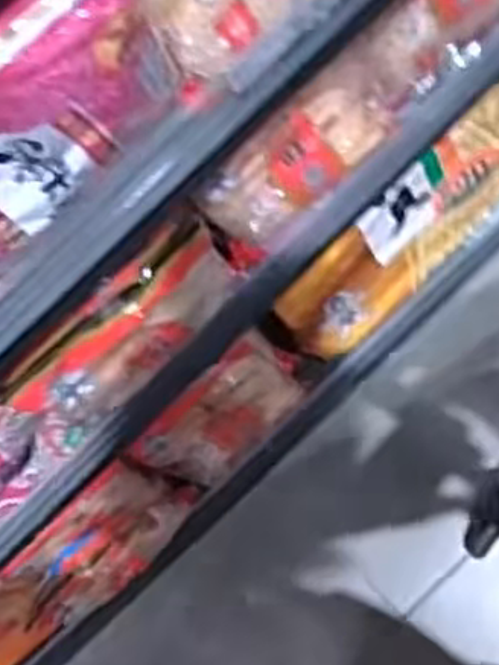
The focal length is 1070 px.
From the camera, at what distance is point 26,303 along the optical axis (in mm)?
666

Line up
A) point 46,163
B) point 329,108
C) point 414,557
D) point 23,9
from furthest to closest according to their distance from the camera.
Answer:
point 414,557, point 329,108, point 46,163, point 23,9

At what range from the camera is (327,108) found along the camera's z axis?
2.792ft

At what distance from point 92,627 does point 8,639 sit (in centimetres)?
21.7

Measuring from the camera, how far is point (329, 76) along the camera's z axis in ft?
2.716

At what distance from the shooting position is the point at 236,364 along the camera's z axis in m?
1.142

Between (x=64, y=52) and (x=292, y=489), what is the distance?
1.043 m

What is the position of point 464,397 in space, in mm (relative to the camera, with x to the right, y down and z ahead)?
(283, 86, 1395)

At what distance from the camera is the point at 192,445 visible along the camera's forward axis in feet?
3.873

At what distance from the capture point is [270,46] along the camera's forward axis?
25.21 inches

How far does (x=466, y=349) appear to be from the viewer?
1.392 m

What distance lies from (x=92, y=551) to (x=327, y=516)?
0.424 metres

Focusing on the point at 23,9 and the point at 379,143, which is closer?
the point at 23,9

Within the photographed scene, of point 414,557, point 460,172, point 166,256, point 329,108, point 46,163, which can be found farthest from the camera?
point 414,557

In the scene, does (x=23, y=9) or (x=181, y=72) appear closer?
(x=23, y=9)

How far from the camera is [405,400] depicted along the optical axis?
4.603 ft

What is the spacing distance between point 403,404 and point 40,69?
1.011 metres

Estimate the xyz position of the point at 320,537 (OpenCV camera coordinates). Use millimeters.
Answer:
(96, 279, 1436)

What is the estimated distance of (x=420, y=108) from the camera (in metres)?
0.938

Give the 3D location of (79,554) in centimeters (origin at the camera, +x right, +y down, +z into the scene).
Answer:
(-17.7, 23.3, 111.5)

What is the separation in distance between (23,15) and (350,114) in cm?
46.6

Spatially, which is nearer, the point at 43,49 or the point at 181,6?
the point at 43,49

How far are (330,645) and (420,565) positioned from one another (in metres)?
0.170
